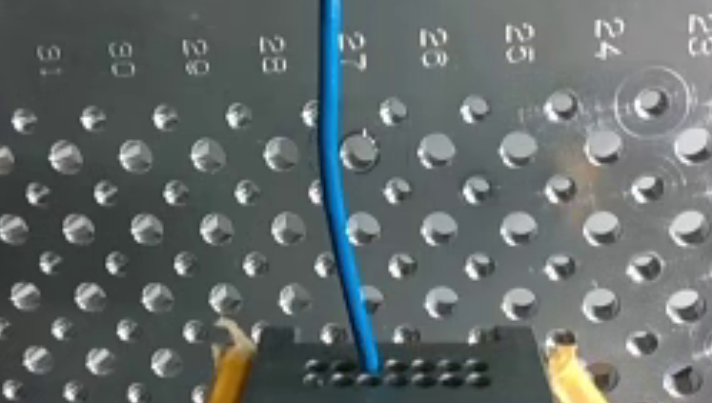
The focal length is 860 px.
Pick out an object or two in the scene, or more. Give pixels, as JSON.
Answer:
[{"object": "blue cable", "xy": [333, 104]}]

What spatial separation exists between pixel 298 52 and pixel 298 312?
69 millimetres

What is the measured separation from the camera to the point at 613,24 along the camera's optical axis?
0.644 ft

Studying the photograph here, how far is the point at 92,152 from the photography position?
233 mm

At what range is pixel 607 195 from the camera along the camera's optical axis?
207 mm

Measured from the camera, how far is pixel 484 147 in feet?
0.69

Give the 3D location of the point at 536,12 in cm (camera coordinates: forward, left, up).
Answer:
(19.9, -4.1, 4.3)

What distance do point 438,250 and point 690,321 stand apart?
0.07 metres

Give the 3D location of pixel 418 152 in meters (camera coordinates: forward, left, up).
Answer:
(0.214, -0.016, 0.012)

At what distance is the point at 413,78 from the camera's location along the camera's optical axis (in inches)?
8.24

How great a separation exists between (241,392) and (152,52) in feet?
0.41

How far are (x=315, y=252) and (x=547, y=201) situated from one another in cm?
6.1

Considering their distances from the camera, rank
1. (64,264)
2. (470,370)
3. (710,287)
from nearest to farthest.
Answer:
(470,370)
(710,287)
(64,264)

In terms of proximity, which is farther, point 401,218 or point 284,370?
point 401,218

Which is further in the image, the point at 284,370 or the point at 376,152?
the point at 376,152

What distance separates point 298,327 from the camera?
23.3 centimetres

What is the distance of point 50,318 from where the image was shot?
9.82 inches

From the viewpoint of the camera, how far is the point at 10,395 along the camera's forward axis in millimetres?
261
